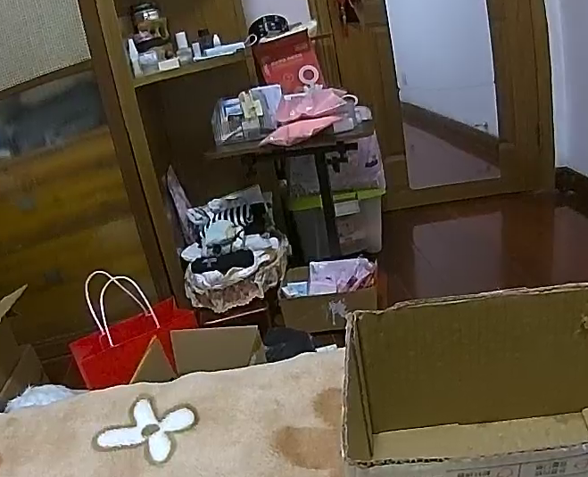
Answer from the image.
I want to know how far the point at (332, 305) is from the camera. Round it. 131 centimetres.
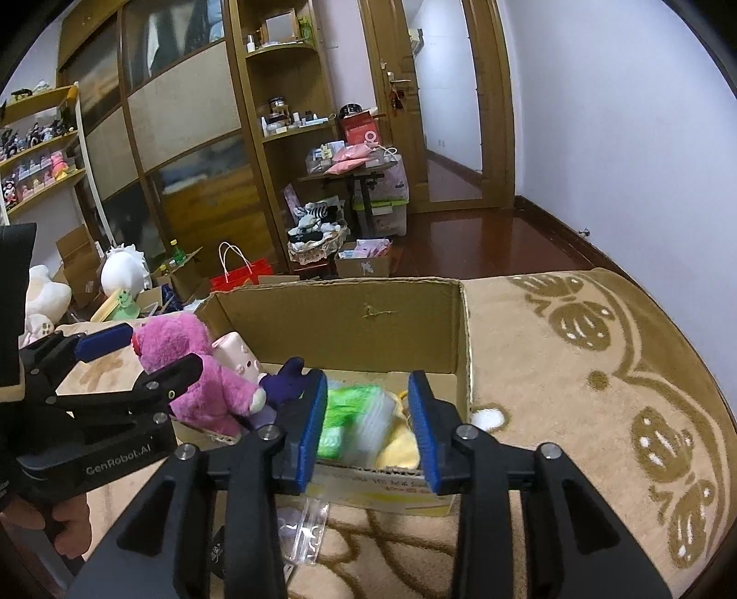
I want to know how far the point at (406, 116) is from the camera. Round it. 146 centimetres.
